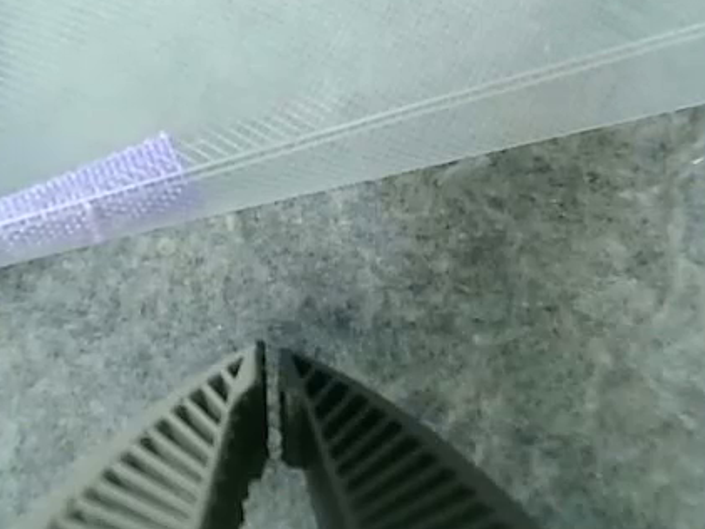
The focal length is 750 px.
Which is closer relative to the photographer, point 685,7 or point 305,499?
point 305,499

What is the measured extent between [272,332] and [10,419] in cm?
5.5

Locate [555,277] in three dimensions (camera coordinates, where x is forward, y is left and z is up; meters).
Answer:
(0.160, -0.042, -0.003)

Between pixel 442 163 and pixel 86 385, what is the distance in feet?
0.291

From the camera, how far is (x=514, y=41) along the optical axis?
0.173m

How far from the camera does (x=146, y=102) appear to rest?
169 millimetres

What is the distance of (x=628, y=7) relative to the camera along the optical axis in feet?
0.568

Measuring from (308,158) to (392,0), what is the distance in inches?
1.71

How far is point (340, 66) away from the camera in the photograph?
17.1cm

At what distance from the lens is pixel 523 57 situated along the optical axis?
17.2 cm

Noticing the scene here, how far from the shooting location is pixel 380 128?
0.168 m

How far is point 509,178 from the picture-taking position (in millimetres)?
165

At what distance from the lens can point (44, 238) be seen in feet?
0.520

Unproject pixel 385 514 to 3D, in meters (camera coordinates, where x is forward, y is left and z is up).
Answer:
(0.090, -0.004, -0.029)

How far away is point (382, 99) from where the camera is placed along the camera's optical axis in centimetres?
16.9

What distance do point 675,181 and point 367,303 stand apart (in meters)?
0.072

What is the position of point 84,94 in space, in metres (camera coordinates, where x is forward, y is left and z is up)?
(0.170, 0.061, 0.039)

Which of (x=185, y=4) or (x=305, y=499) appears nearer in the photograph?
(x=305, y=499)

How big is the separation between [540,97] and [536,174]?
0.71 inches

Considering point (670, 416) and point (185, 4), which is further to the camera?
point (185, 4)

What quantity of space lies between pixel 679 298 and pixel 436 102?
0.216 ft
